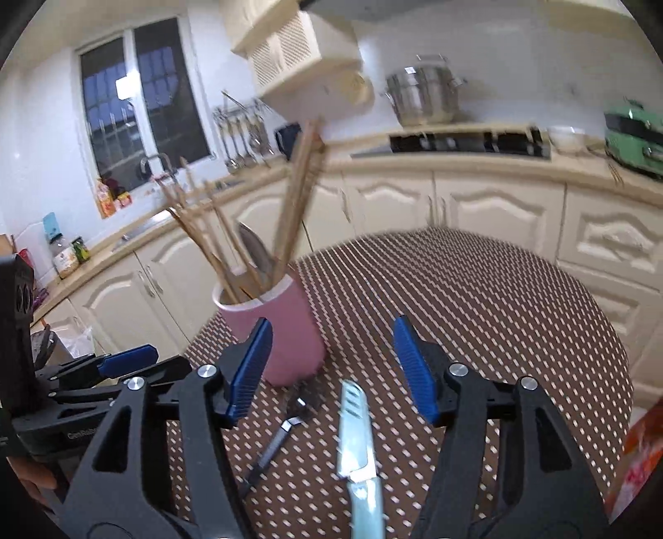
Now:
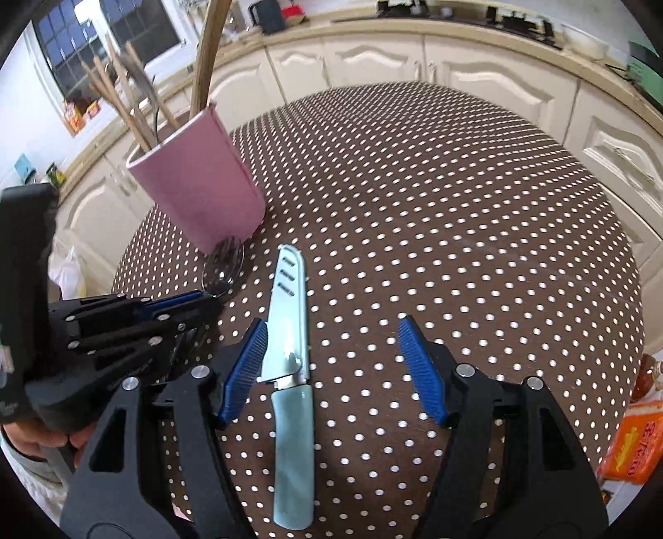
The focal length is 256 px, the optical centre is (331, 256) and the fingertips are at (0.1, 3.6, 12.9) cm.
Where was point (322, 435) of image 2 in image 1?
[394, 521]
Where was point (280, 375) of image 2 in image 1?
[351, 470]
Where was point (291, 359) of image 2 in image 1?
[360, 457]
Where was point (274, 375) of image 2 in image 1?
[347, 470]
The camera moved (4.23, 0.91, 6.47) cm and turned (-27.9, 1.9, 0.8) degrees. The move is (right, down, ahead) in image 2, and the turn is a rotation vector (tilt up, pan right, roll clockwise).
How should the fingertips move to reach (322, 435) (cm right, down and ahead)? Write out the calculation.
Match in image 1: (394, 521)
Lens distortion: too large to triangulate
Estimated depth ≈ 11.4 cm
Right of the camera ≈ -0.5 cm
Down from the camera ≈ 9.8 cm
Offset = (right, down, depth) − fingertips = (-0.5, 9.8, 11.4) − (0.1, 3.6, 12.9) = (-0.6, 6.2, -1.5) cm
Between the fingers? no
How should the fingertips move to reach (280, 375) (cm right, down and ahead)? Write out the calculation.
Match in image 1: (351, 470)
Lens distortion: too large to triangulate
Estimated depth ≈ 13.0 cm
Right of the camera ≈ -2.9 cm
Down from the camera ≈ 6.7 cm
Offset = (right, down, depth) − fingertips = (-2.9, 6.7, 13.0) − (0.1, 3.6, 12.9) = (-3.0, 3.1, 0.1) cm
Between the fingers? no
